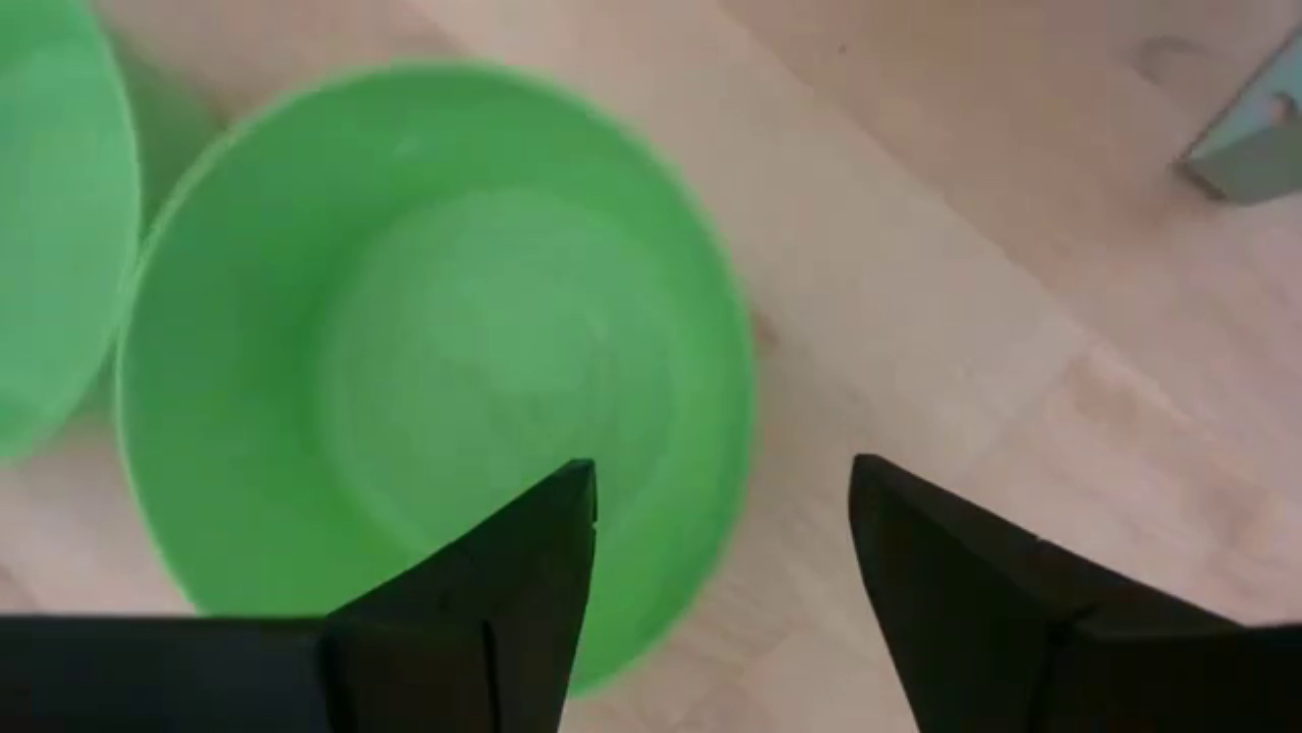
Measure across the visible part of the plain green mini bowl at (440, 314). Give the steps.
Actual size ≈ 11.5 cm
Edge pixels: (137, 295), (751, 423)
Size in the image = √((751 − 137)² + (423 − 295)²) = 627 px
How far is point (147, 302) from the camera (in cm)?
11.9
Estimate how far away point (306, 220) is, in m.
0.131
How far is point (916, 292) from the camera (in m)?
0.145
